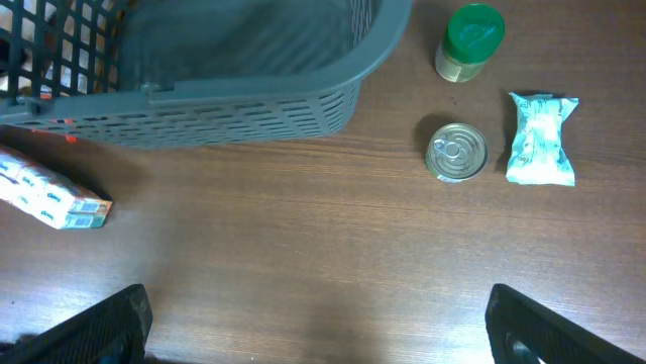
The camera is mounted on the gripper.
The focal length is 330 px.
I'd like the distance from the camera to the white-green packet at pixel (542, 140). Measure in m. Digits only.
0.418
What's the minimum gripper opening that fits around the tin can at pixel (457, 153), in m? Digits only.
0.077
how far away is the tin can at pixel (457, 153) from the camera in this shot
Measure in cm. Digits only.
43.0
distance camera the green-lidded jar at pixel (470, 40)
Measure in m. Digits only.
0.391
